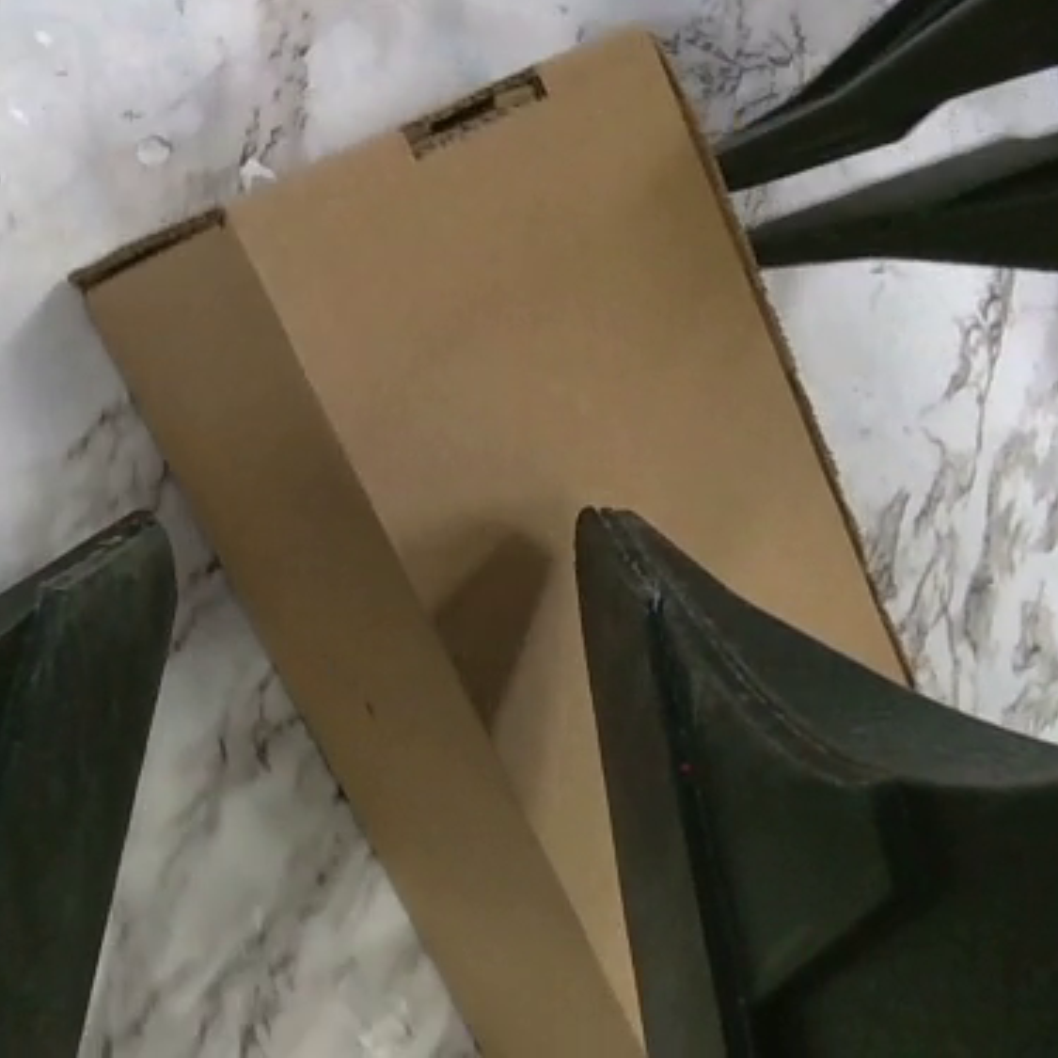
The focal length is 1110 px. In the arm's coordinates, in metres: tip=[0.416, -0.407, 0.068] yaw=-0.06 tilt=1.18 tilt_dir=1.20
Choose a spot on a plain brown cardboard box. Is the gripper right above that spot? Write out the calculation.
Plain brown cardboard box: at (483, 325)
Where the gripper would land: (374, 532)
Gap right in the picture: about 0.011 m
Gap up in the picture: about 0.029 m
Picture right, in the arm's axes = (cos(yaw), sin(yaw)) = (cos(-0.06), sin(-0.06)) = (0.998, -0.060)
Picture up, in the arm's axes = (-sin(yaw), cos(yaw)) = (0.060, 0.998)
Move = gap right * picture right + gap up * picture up = 0.011 * (0.998, -0.060) + 0.029 * (0.060, 0.998) = (0.013, 0.028) m
Target = tip + move = (0.416, -0.407) + (0.013, 0.028) = (0.429, -0.379) m
Length of the move = sqrt(0.013^2 + 0.028^2) = 0.031 m
Lined up (within 0.02 m)? 0.031 >= 0.02, so no
